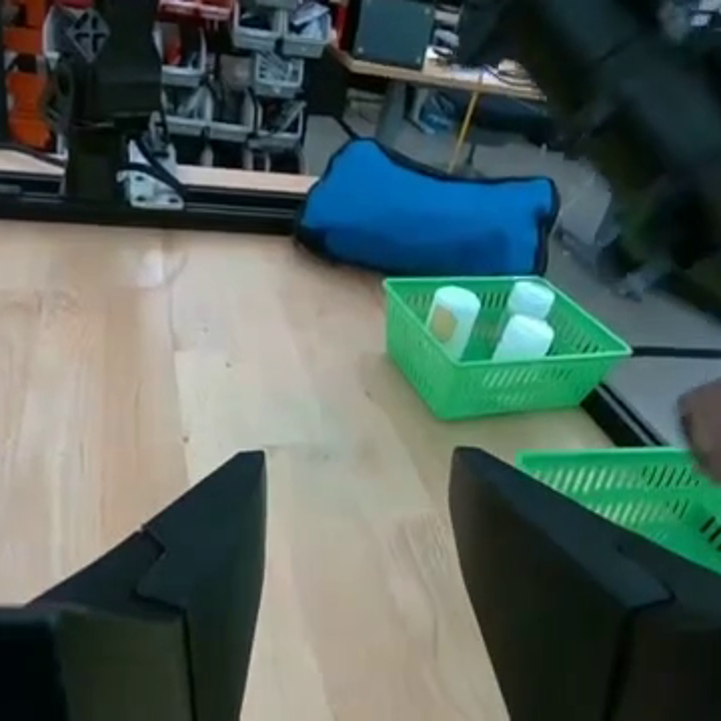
Q: What's the real length of the green bin at (x=471, y=387), longest dimension? Reply in plain English.
A: Estimated 16.8 cm.
Q: Along the viewing direction, how far away is the green bin at (x=471, y=387)? Reply in plain English.
A: Looks like 42.7 cm.
